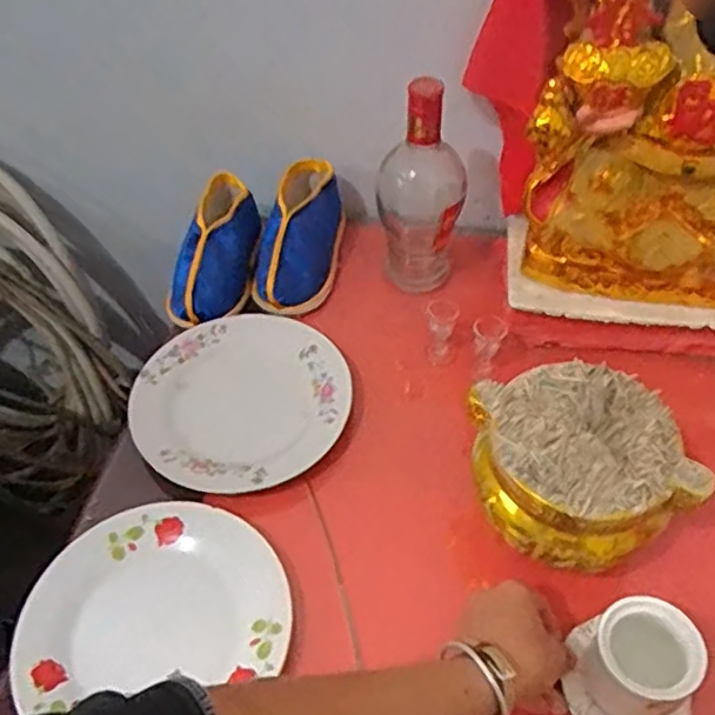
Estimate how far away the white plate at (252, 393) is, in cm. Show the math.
Edge pixels: (128, 403), (352, 403)
True size ≈ 20.7 cm
Size in the image = 352 − 128 = 224 px
Focal length ≈ 730 px
Depth = focal length × true size / size in the image = 730 × 20.7 / 224 = 67.5 cm
